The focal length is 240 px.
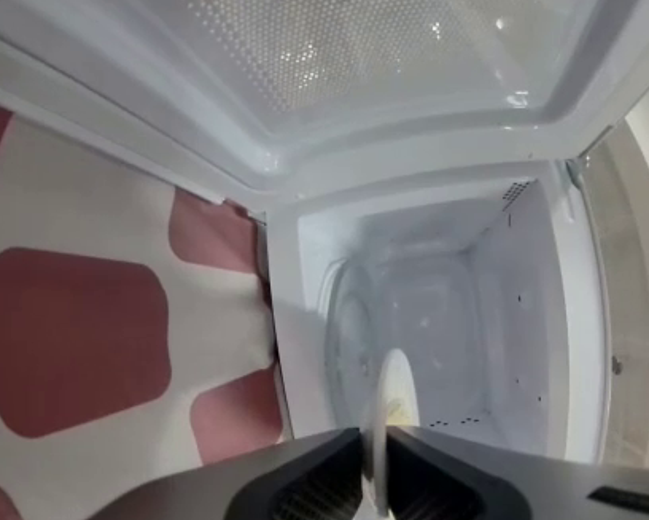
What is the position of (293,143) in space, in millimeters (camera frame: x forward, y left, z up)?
(125, 17, 61)

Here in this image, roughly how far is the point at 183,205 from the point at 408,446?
0.551 feet

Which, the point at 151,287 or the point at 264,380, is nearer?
the point at 151,287

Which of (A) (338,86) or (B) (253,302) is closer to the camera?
(A) (338,86)

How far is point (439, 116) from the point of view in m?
0.103

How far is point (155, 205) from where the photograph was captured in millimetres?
120

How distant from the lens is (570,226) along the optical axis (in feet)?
0.362

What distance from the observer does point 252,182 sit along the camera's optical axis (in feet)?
0.462

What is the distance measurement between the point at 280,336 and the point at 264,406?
0.056 m

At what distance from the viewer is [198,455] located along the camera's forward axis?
9.8 centimetres

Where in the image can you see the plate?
[392, 395]

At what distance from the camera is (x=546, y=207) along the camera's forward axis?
121mm

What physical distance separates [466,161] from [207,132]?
0.448 ft

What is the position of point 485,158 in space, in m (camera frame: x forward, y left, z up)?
(0.122, -0.093, 0.065)

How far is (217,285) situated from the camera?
151 mm

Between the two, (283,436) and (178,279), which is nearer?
(178,279)

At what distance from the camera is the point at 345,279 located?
0.235m

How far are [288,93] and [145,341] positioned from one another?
0.126 m
